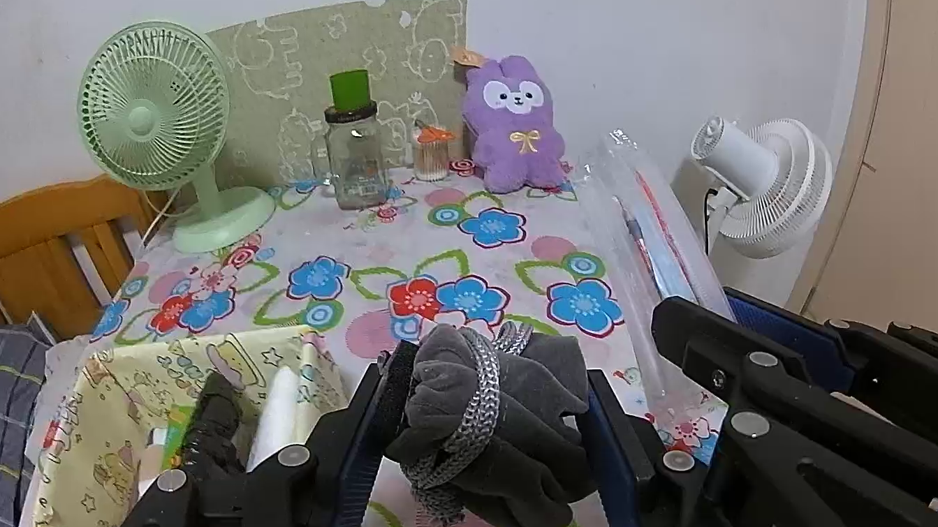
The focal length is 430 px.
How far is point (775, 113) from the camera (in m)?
0.812
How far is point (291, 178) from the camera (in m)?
0.678
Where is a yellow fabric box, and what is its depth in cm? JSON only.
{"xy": [129, 405], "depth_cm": 24.1}
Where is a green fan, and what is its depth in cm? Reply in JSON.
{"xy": [160, 125], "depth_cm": 36.8}
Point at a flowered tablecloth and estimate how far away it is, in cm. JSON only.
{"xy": [478, 265], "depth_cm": 47.1}
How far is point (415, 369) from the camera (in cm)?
9.4
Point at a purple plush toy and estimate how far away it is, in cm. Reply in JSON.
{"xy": [517, 125], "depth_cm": 59.0}
